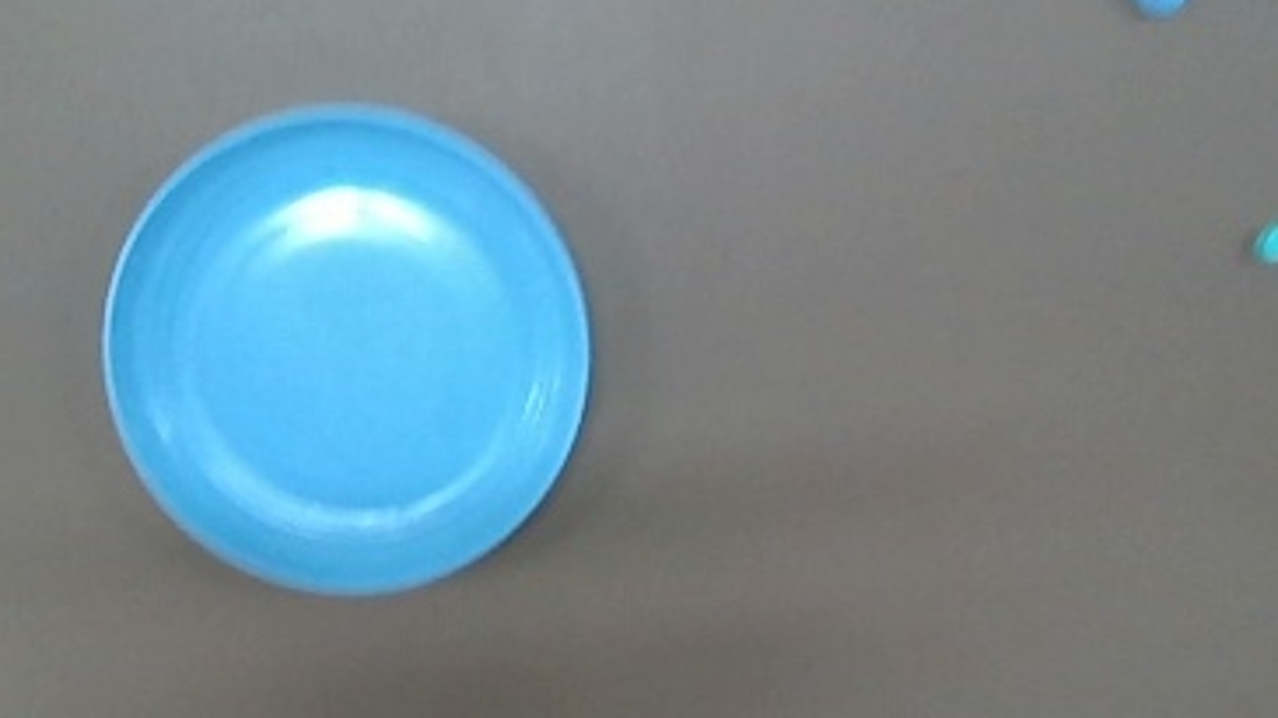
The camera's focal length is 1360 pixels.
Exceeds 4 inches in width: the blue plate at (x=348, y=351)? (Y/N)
Y
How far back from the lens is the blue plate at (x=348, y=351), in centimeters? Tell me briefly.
Seen from the camera, the blue plate at (x=348, y=351) lies at a depth of 57.2 centimeters.
